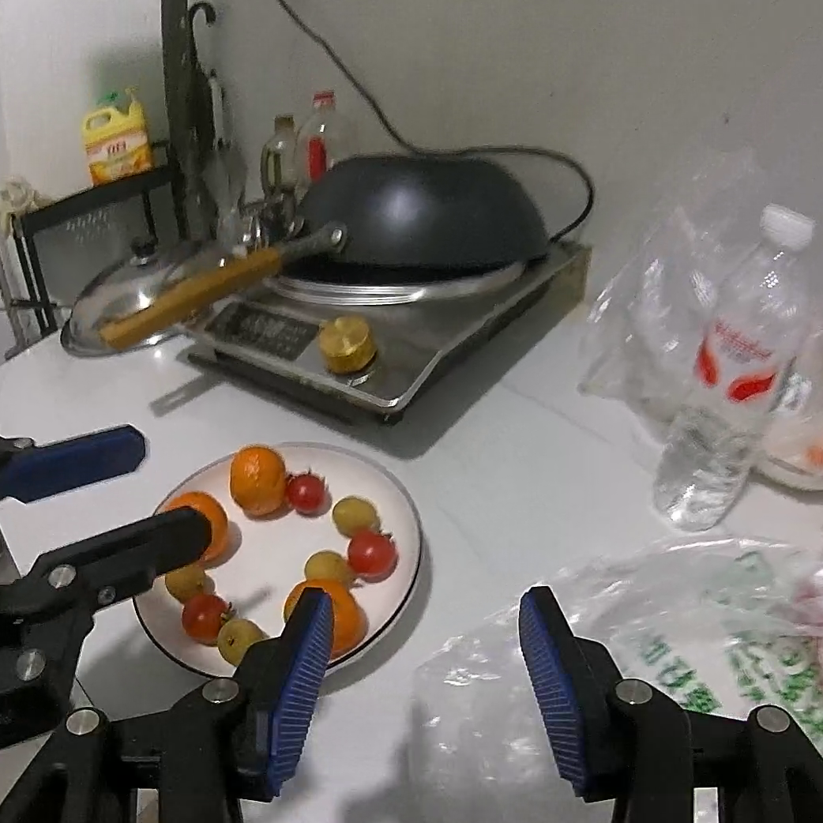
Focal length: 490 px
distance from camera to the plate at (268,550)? 29.2cm.
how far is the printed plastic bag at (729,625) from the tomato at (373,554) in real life 21.8cm.
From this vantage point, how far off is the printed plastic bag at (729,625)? 24.1cm.
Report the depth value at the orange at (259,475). 29.0cm.
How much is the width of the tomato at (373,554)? 2.8cm.
